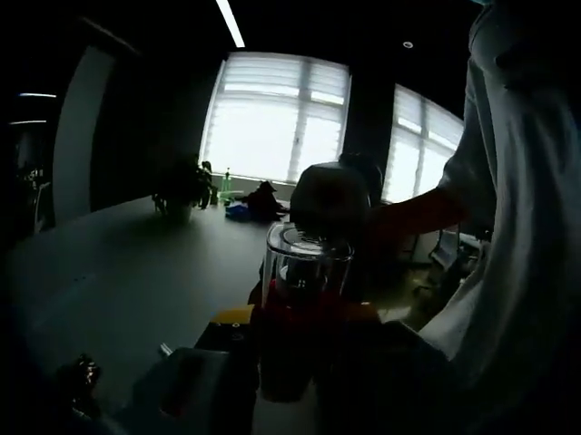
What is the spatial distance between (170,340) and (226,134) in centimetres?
239.1

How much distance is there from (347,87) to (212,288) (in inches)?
105.94

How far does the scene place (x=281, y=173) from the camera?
7.627 ft

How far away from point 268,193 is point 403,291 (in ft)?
6.308

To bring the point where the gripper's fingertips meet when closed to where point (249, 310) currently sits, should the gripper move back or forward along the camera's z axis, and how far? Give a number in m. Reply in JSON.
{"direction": "back", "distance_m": 0.025}

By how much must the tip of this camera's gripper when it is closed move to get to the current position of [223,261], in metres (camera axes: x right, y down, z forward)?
(-0.220, 0.089, 0.445)

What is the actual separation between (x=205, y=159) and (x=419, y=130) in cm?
307.6

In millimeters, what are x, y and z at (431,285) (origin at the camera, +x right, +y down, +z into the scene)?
(1890, 944, 2023)

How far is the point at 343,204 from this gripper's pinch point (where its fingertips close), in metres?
0.088

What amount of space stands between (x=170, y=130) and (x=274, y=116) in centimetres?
135.8

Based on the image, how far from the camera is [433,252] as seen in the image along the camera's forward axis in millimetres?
1778

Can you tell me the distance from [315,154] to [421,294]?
7.207 ft

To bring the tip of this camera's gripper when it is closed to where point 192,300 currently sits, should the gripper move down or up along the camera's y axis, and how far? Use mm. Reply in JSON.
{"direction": "down", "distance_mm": 137}

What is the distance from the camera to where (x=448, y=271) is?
1320mm

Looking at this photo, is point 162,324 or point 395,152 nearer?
point 162,324

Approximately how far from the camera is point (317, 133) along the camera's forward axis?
7.287ft

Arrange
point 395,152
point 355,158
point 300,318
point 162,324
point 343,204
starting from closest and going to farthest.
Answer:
point 300,318 → point 343,204 → point 355,158 → point 162,324 → point 395,152

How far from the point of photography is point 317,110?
2147 mm

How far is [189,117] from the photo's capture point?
1948 millimetres

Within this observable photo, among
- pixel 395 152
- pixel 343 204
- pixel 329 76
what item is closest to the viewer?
pixel 343 204

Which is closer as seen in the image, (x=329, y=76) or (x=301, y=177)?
(x=301, y=177)

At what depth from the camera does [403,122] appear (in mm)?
2186

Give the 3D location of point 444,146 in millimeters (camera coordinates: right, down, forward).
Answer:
(2463, -1168, 2275)

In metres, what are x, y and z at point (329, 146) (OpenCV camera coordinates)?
(0.447, -0.890, 2.265)

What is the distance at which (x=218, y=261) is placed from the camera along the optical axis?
1.833 ft

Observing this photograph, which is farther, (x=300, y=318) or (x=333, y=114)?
(x=333, y=114)

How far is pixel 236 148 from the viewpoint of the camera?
221.2 centimetres
